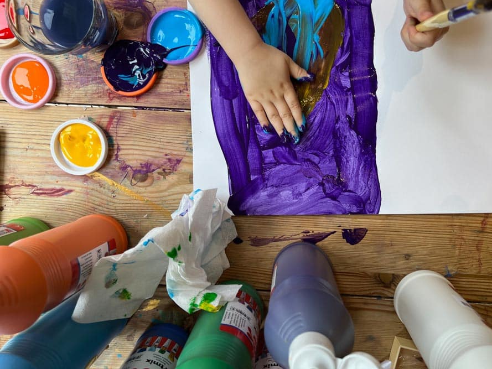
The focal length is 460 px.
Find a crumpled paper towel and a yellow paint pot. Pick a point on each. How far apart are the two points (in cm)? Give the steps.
Crumpled paper towel: pixel (170, 255), depth ≈ 43.8 cm
Yellow paint pot: pixel (79, 147), depth ≈ 54.0 cm
Gap across the image ≈ 17.0 cm
Depth gap = 54.0 - 43.8 = 10.2 cm
Distance = sqrt(gap across the image^2 + depth gap^2) = sqrt(17.0^2 + 10.2^2) = 19.8 cm
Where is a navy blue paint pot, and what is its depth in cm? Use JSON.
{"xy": [132, 66], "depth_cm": 53.7}
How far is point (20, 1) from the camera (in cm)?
50.6
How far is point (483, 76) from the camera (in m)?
0.53
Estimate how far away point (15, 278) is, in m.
0.39
